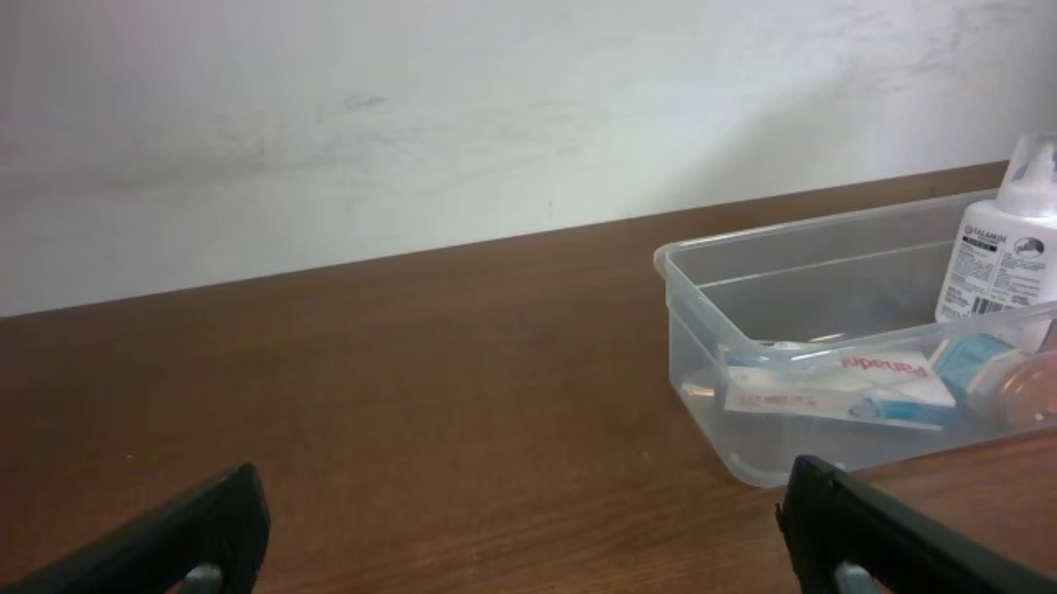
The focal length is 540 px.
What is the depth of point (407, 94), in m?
0.546
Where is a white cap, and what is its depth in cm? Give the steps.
Position in the image: (1029, 190)
Opposite edges: (1026, 136), (1026, 216)
Span in the image = 216 - 136 = 80 px
Actual span ≈ 5.0 cm
Depth = focal length * actual span / span in the image = 540 * 5.0 / 80 = 33.8 cm
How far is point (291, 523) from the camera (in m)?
0.308
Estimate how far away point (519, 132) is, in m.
0.584
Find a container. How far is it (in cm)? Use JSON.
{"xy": [828, 282], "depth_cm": 38.2}
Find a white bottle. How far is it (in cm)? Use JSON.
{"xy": [1000, 279], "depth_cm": 34.9}
